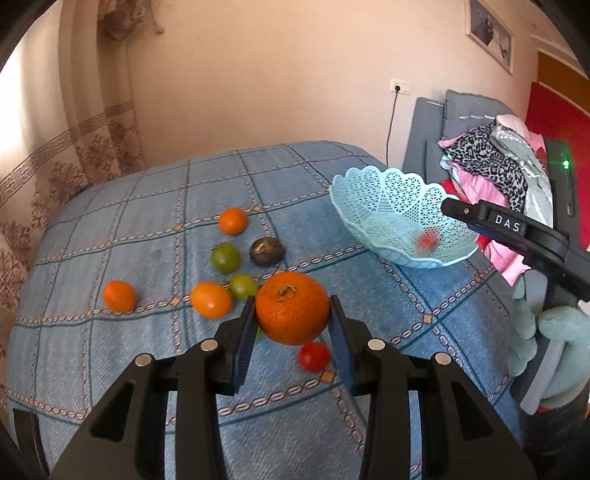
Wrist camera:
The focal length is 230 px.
For a 7 cm opening, is the tangerine at pixel [291, 300] narrow enough? yes
Tell me if the dark brown fruit at pixel [267, 250] would slide into a 1.8 cm opening without touching the sides. no
What's the distance from my viewpoint to the dark brown fruit at pixel [267, 250] in centimeters? Number only. 25.9
Do you think the basket at pixel [390, 207] or the tangerine at pixel [291, 300] is closer to the camera? tangerine
Which is farther out, the blue bedspread at pixel [146, 229] or the tomato at pixel [314, 355]? blue bedspread
